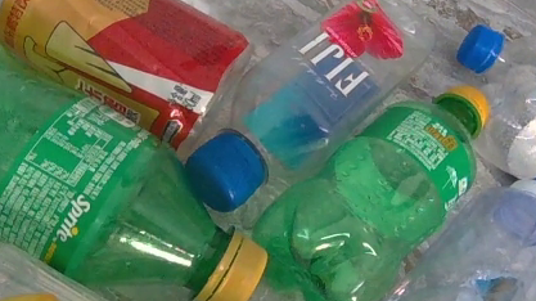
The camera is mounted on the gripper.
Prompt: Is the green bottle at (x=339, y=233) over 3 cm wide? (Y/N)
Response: Y.

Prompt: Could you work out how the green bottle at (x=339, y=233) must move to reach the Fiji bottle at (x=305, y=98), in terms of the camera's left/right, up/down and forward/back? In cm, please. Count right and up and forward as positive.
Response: [-1.4, 5.5, 2.4]

